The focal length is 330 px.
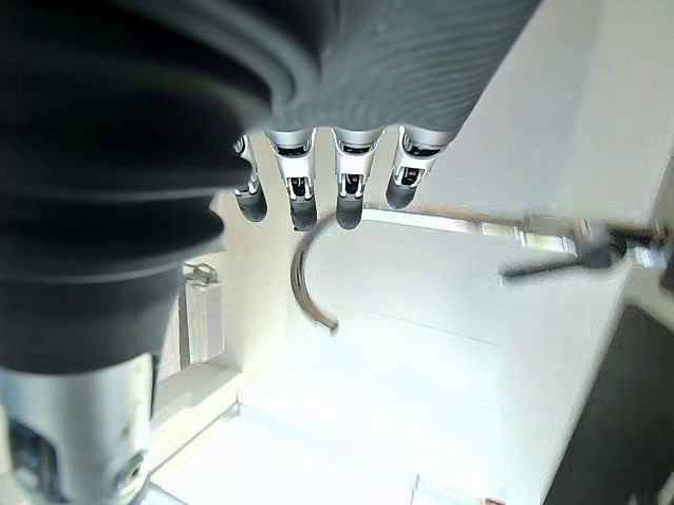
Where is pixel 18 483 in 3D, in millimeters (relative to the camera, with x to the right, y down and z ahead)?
(-61, 44, 57)

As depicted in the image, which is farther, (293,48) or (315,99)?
(315,99)

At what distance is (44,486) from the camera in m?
0.058

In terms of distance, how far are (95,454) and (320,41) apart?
0.092m

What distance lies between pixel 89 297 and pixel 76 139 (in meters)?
0.024

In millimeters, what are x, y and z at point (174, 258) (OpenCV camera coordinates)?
(-30, 1, 60)

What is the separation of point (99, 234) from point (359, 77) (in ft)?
0.204

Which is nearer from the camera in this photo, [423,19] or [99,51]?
[99,51]

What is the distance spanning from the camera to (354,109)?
0.287ft

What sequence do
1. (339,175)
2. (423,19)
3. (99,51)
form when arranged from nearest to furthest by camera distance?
(99,51), (423,19), (339,175)

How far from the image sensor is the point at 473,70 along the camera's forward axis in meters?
0.079

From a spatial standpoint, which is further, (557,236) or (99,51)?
(557,236)

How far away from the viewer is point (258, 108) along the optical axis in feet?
0.218

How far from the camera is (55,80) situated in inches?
1.76

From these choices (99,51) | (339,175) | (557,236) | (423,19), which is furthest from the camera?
(557,236)

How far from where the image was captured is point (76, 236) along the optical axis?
0.158 feet

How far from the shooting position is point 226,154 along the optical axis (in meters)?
0.063

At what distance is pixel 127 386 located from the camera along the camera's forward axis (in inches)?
2.46

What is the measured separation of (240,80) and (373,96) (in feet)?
0.120

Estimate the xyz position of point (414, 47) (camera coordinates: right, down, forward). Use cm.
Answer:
(1.6, -4.2, 7.1)

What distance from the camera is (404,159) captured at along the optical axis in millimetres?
140

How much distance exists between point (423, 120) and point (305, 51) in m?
0.042

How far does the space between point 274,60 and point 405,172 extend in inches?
3.80
